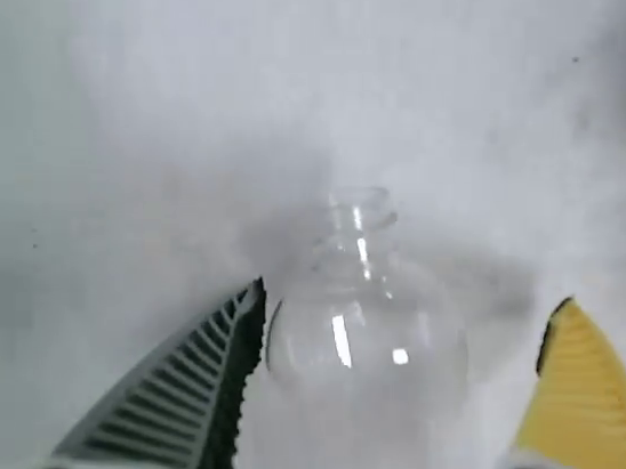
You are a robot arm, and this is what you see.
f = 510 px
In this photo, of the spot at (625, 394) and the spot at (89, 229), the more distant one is the spot at (89, 229).
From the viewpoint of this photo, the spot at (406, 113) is 4.5 inches away.
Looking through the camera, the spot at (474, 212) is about 4.7 inches away.
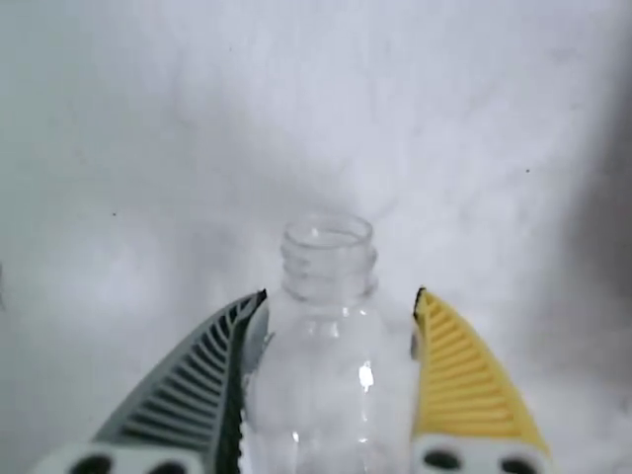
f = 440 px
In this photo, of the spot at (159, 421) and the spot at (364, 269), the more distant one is the spot at (364, 269).
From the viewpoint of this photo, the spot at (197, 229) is 5.7 inches away.
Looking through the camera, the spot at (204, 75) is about 5.2 inches away.
